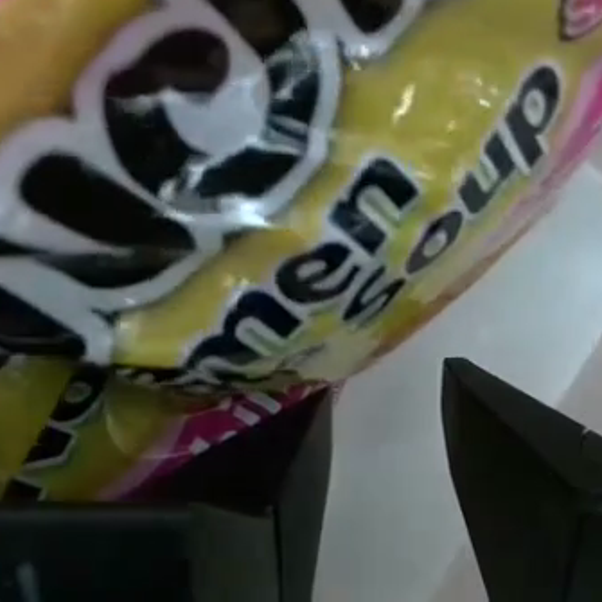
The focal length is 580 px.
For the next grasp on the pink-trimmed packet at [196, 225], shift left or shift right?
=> left
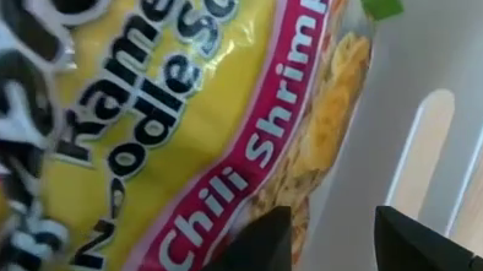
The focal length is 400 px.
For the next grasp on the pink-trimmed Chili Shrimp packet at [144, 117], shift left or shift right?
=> left
